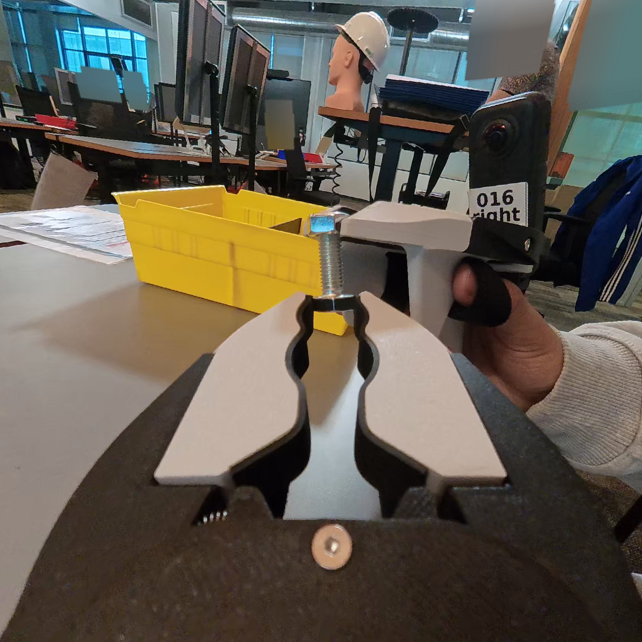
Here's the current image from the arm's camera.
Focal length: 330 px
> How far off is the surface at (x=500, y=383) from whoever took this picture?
20 centimeters.
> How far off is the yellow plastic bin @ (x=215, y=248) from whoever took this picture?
36 centimeters.
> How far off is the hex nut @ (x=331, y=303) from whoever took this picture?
13 centimeters.
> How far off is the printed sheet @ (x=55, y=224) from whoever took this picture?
59 centimeters.
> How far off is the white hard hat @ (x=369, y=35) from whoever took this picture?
141 centimeters.
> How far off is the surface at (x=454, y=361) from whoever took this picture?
9 centimeters.
